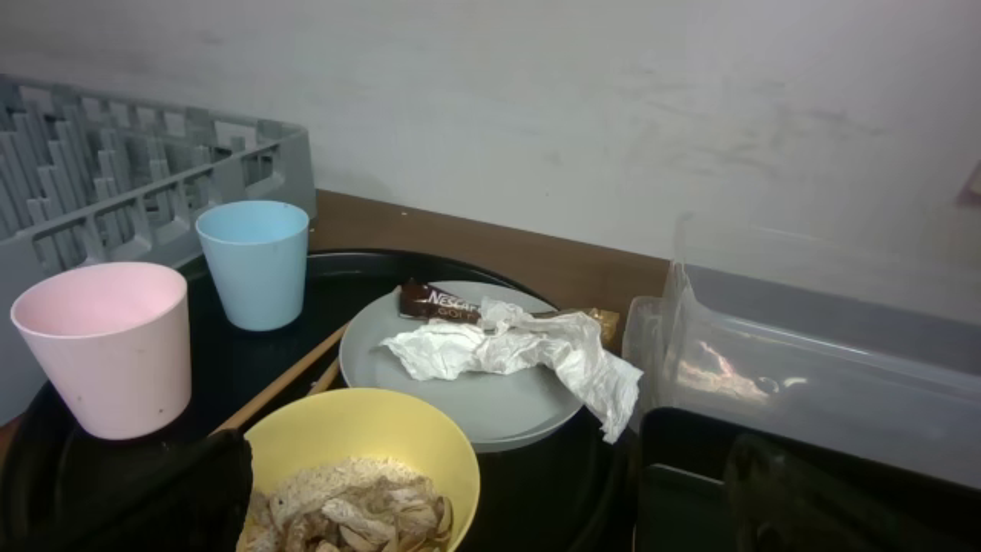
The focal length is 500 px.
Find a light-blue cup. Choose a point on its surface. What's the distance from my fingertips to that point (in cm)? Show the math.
Where the fingertips would meet: at (485, 457), depth ~ 9.5 cm
Light-blue cup: at (250, 230), depth ~ 39.8 cm
Ahead = object depth - fingertip depth = 39.8 - 9.5 = 30.3 cm
Right of the fingertips ~ -18.9 cm
Down from the fingertips ~ -7.0 cm
Distance = sqrt(ahead**2 + right**2 + down**2) = sqrt(30.3**2 + (-18.9)**2 + (-7.0)**2) = 36.4 cm
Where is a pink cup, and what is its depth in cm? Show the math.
Pixel: (100, 319)
Edge pixels: (96, 265), (106, 438)
Apparent size = sqrt((106 - 96)**2 + (438 - 265)**2) = 173 px
Physical size ~ 10.0 cm
Depth = focal length * physical size / apparent size = 500 * 10.0 / 173 = 28.9 cm
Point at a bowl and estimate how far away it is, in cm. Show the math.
Pixel: (342, 423)
Edge pixels: (261, 421), (479, 488)
Apparent size = sqrt((479 - 261)**2 + (488 - 421)**2) = 228 px
Physical size ~ 11.7 cm
Depth = focal length * physical size / apparent size = 500 * 11.7 / 228 = 25.7 cm
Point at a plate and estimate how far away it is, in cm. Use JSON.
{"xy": [509, 408], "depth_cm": 34.6}
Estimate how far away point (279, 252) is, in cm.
35.5
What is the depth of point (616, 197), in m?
0.589
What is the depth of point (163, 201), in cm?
39.0
